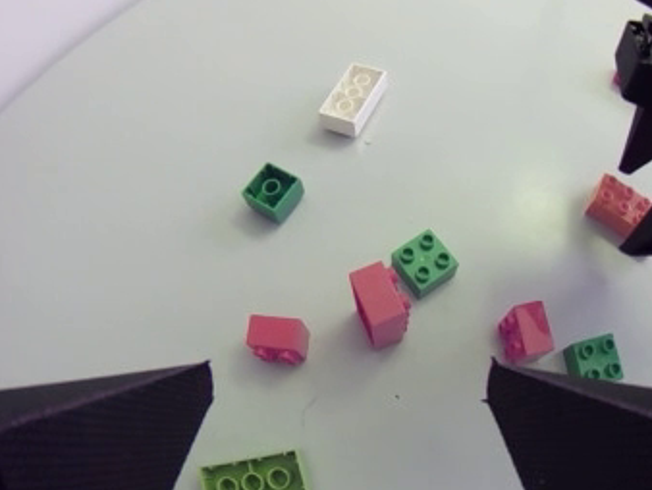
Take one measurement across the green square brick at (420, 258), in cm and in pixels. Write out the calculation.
Actual size ≈ 3.3 cm
Opposite edges: (409, 243), (440, 284)
Size in the image = sqrt((440 - 409)^2 + (284 - 243)^2) = 51 px
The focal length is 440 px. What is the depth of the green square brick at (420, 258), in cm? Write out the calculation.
Distance = focal length * actual size / size in the image = 440 * 3.3 / 51 = 28.5 cm
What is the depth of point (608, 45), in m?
0.37
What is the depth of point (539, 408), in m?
0.08
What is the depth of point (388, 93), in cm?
35.8
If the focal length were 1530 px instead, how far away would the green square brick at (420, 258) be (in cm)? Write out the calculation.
Distance = focal length * actual size / size in the image = 1530 * 3.3 / 51 = 99.0 cm
